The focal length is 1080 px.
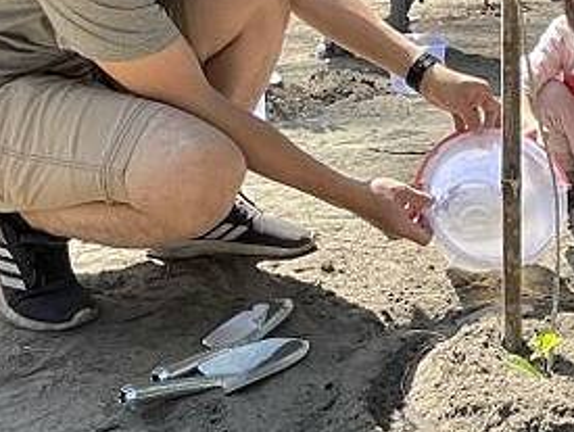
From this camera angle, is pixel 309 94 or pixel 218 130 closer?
pixel 218 130

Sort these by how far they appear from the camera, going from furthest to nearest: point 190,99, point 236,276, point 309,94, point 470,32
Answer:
point 470,32, point 309,94, point 236,276, point 190,99

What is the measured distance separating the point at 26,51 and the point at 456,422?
3.96 ft

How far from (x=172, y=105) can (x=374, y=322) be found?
737mm

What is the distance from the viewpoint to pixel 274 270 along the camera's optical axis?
291 centimetres

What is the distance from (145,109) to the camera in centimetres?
224

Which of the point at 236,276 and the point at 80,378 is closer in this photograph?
the point at 80,378

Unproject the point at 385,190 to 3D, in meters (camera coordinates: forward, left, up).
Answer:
(2.27, -0.21, 0.05)

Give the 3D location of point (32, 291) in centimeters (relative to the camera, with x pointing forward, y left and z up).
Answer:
(264, 59, -17)

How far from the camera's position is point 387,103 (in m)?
4.62

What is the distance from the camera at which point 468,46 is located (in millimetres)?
5826

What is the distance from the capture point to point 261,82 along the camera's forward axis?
9.13ft

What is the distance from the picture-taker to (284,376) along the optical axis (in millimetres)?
2345

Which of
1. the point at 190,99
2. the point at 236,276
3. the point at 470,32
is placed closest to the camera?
the point at 190,99

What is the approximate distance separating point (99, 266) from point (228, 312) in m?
0.50

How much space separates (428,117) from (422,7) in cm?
326

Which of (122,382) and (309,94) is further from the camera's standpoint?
(309,94)

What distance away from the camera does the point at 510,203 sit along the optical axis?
6.81 ft

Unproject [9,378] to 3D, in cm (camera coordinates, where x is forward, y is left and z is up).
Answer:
(247, 60, -35)

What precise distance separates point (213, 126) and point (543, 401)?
0.86 meters

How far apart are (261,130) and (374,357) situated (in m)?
0.57

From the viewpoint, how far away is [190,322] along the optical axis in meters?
2.63

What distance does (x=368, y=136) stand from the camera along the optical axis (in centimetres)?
412
